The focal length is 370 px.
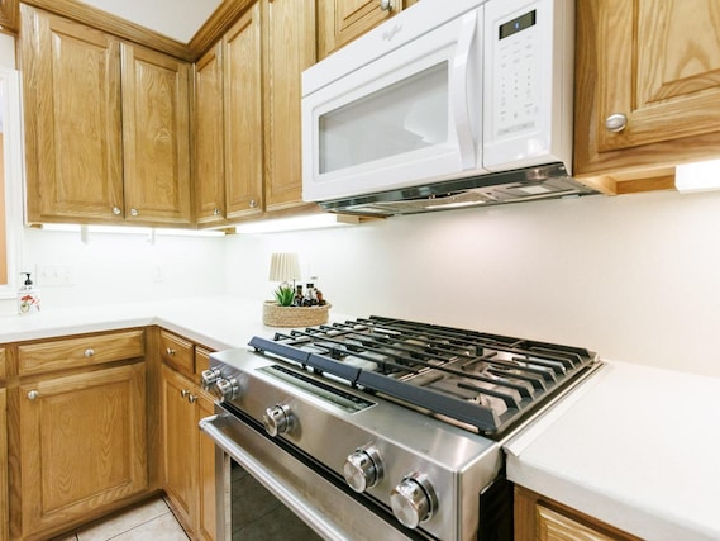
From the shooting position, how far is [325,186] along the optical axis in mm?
1166

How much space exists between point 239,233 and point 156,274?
56 cm

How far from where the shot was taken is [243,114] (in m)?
1.68

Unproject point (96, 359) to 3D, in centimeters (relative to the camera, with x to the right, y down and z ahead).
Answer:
(-117, 39, 164)

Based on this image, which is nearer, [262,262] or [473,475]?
[473,475]

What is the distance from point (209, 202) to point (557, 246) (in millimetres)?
1665

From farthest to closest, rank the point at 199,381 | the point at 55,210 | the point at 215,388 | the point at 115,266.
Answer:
the point at 115,266 > the point at 55,210 > the point at 199,381 > the point at 215,388

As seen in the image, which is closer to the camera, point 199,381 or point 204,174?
point 199,381

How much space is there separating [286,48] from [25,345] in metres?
1.56

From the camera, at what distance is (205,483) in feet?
4.54

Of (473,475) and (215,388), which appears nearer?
(473,475)

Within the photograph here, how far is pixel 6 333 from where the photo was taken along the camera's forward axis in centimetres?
143

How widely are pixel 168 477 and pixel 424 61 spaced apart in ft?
6.48

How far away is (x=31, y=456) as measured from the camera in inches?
59.6

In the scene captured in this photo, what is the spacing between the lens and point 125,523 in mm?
1708

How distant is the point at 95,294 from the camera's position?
2.08 meters

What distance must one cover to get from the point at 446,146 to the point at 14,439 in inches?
76.6

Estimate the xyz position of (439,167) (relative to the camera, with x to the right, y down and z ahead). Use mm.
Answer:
(181, -233, 852)

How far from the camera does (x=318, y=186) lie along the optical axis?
1.19 metres

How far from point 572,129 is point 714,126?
0.70 feet

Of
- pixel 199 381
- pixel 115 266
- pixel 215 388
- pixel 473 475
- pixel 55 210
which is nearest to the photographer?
pixel 473 475

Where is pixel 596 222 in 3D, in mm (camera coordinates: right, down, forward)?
(625, -127, 998)

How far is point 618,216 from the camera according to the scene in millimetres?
964
